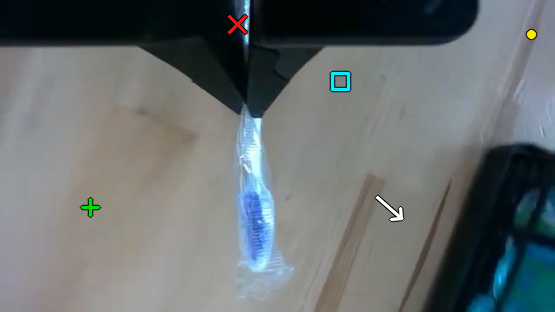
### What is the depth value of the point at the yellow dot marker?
0.145 m

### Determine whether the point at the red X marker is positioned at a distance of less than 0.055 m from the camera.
no

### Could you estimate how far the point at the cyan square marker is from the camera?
0.141 m

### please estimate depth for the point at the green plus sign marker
0.138 m

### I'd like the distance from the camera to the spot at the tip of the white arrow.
0.147 m

